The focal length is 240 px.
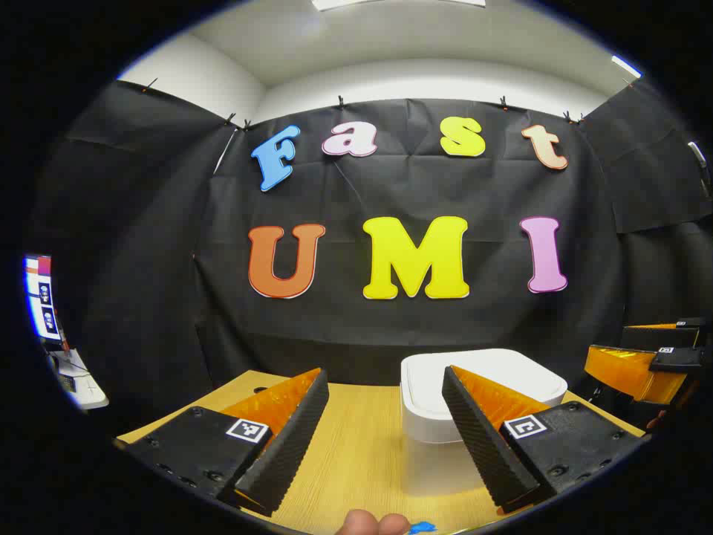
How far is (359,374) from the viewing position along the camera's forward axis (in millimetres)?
658

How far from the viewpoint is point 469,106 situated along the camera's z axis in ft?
2.443

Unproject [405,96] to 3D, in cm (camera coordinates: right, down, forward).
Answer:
(19.5, -92.5, 83.1)

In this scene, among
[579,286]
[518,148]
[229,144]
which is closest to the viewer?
[579,286]

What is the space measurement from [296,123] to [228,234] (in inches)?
24.59

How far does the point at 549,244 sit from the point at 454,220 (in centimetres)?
34.6

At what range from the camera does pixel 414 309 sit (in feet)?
2.154

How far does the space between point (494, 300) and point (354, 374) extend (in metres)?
0.496

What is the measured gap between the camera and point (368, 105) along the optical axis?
823 mm

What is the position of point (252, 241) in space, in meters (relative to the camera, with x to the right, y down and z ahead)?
(-0.372, -0.103, 0.781)

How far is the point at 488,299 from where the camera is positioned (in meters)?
0.615

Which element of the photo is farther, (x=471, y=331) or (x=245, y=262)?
(x=245, y=262)

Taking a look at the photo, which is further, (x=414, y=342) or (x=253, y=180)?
(x=253, y=180)

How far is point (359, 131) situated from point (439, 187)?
41.9 cm

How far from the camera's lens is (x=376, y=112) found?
812 mm

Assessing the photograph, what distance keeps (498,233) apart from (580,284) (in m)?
0.382

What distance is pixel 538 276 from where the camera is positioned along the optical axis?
585 millimetres

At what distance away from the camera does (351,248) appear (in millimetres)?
721

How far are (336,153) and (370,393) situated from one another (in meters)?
0.933

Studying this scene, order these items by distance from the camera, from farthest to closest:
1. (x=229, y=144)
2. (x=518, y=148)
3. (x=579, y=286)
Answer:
(x=229, y=144), (x=518, y=148), (x=579, y=286)

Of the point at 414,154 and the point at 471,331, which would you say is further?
the point at 414,154

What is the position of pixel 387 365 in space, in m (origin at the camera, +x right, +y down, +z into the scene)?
(0.085, 0.330, 0.648)

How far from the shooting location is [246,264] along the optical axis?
76.9 cm
